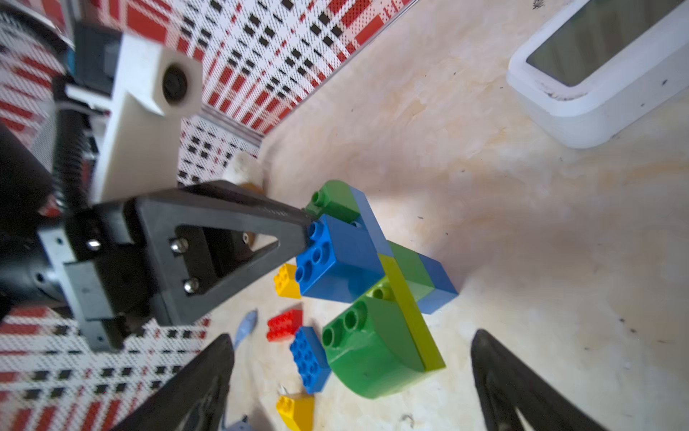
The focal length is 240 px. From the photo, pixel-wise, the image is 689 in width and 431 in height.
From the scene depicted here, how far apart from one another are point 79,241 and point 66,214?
0.012 m

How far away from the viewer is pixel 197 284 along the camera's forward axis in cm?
13.1

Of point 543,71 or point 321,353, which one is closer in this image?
point 543,71

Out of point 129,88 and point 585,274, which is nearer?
point 129,88

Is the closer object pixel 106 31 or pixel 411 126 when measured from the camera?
pixel 106 31

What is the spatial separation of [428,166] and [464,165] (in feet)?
0.129

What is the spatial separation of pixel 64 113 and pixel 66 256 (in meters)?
0.070

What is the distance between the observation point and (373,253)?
14.5 cm

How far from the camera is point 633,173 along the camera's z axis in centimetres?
14.4

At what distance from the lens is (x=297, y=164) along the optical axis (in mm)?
526

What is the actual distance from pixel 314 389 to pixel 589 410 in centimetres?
23.3

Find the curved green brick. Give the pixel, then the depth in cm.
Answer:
[372, 355], 10.5 cm

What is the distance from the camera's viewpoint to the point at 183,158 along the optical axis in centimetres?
75.2

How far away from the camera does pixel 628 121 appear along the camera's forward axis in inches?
5.68

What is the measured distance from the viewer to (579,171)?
16.4 centimetres

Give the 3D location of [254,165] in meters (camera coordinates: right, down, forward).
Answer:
(-0.226, -0.119, 0.613)

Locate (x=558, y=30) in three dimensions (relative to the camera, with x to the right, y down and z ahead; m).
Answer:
(0.143, -0.115, 0.157)

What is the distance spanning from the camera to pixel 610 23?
0.445ft
